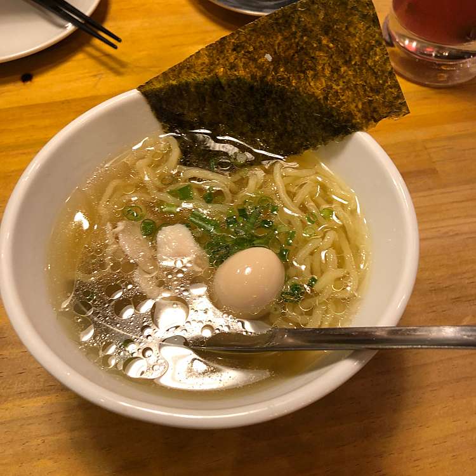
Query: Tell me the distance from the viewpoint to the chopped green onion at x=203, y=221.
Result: 41.7 cm.
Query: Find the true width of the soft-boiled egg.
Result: 4.2 cm.
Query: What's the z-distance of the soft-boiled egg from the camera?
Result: 37.1 cm.
